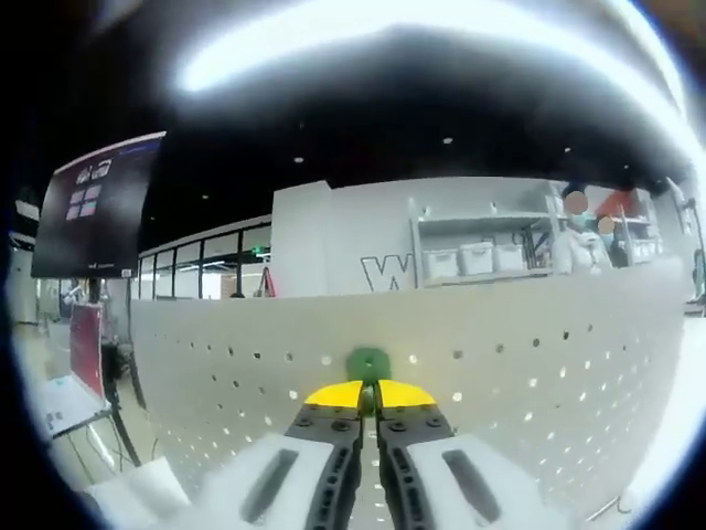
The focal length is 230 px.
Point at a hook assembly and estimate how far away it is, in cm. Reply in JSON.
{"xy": [368, 363], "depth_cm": 12.1}
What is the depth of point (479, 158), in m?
2.33
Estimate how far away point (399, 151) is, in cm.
230.0
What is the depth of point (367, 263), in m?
2.68
